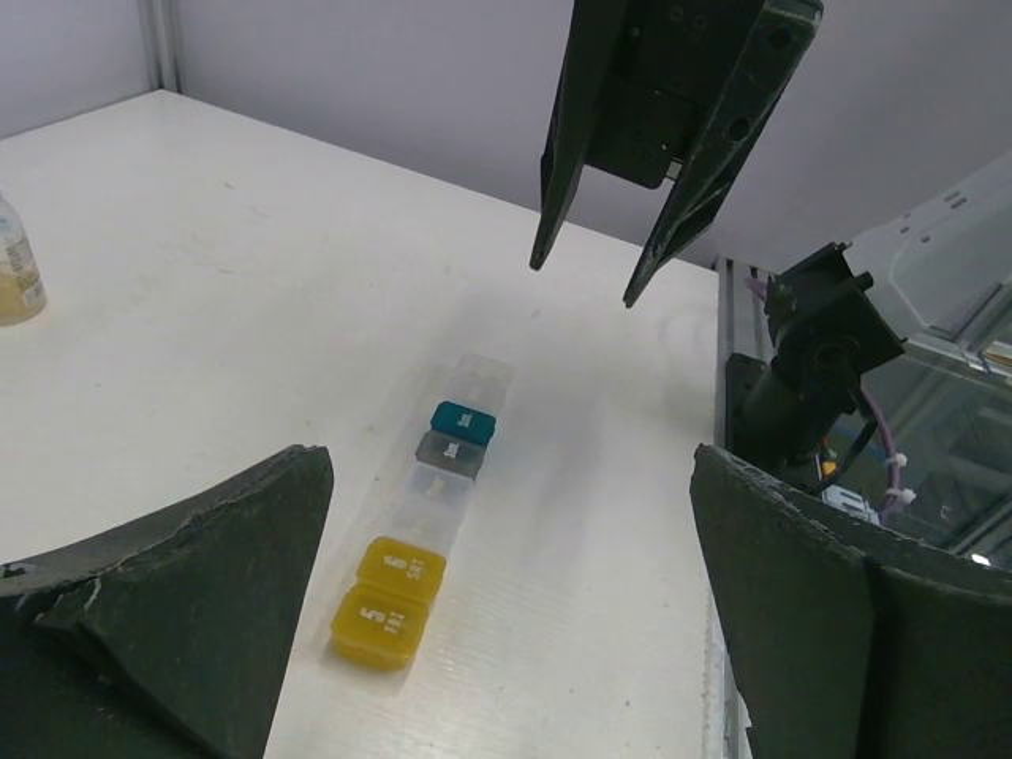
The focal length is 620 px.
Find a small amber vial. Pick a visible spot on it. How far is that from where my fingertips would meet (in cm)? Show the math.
Where the fingertips would meet: pixel (507, 461), depth ≈ 14.9 cm
Small amber vial: pixel (377, 628), depth ≈ 28.7 cm
Forward = object depth − fingertip depth = 28.7 − 14.9 = 13.8 cm
Right of the fingertips ≈ -6.0 cm
Down from the fingertips ≈ 9.5 cm
Distance = √(forward² + right² + down²) = √(13.8² + (-6.0)² + 9.5²) = 17.8 cm
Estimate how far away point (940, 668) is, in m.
0.061
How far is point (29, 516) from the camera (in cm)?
31.5
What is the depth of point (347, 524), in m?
0.354
